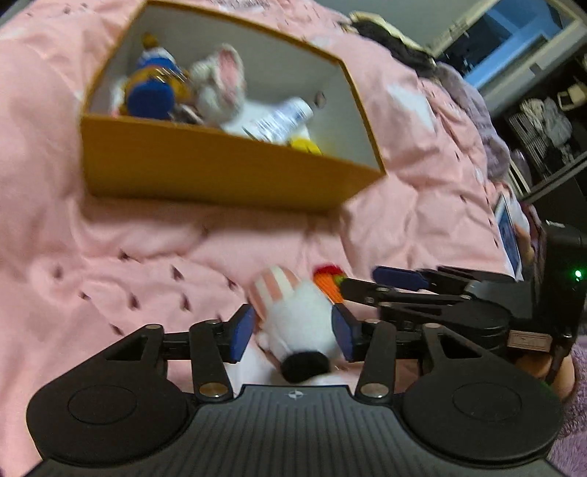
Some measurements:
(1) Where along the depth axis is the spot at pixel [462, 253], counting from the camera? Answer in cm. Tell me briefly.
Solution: Its depth is about 31.9 centimeters.
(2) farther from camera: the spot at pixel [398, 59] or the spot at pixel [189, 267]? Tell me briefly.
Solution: the spot at pixel [398, 59]
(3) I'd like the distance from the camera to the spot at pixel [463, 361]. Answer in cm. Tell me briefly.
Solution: 6.4 centimeters from the camera.
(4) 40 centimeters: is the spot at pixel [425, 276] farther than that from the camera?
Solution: No.
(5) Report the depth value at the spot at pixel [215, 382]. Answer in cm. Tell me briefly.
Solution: Its depth is about 6.4 centimeters.
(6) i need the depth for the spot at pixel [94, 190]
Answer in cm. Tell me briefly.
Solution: It's roughly 20.8 centimeters from the lens.
